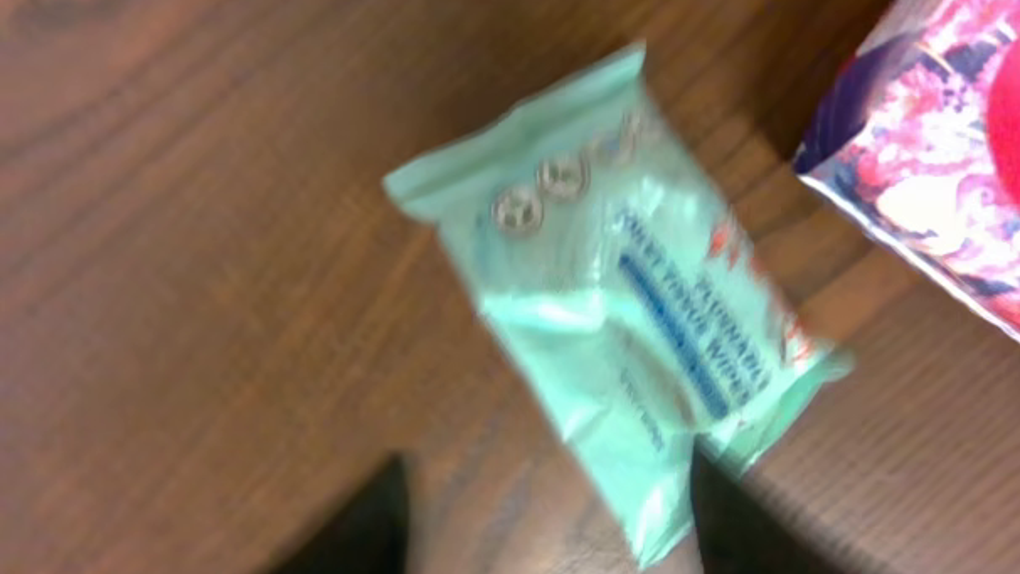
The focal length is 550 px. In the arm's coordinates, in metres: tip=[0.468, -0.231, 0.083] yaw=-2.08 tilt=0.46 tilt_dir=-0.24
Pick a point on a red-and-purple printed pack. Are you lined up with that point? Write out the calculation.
Red-and-purple printed pack: at (936, 154)
Where the gripper would land: (569, 398)
Offset right in the image ~ 0.082 m
Offset up in the image ~ 0.064 m
Image right, in the arm's axes = (cos(yaw), sin(yaw)) = (cos(-2.08), sin(-2.08)) = (-0.487, -0.873)
Image up, in the arm's axes = (-sin(yaw), cos(yaw)) = (0.873, -0.487)
Move = offset right * image right + offset up * image up = 0.082 * (-0.487, -0.873) + 0.064 * (0.873, -0.487) = (0.016, -0.103) m
New position = tip + move = (0.468, -0.231) + (0.016, -0.103) = (0.484, -0.334) m
Length of the move = sqrt(0.016**2 + (-0.103)**2) = 0.104 m
Lined up (within 0.02 m)? 0.104 >= 0.02, so no
